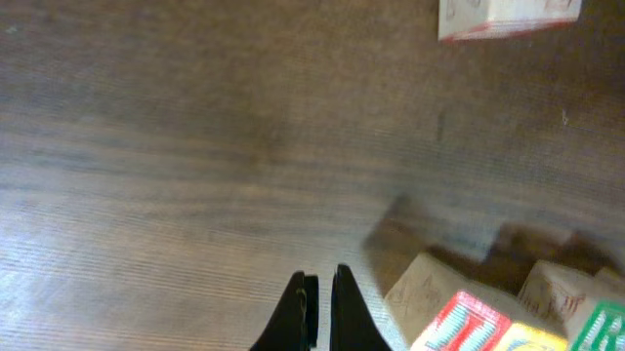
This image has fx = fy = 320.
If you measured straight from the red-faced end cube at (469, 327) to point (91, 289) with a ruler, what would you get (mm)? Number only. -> 151
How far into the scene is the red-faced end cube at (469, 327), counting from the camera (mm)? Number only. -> 119
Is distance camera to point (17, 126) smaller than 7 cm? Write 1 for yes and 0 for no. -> 0
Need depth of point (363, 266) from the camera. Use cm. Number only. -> 14.2
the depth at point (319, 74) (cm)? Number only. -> 11.9
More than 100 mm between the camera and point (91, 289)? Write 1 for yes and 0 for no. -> 1
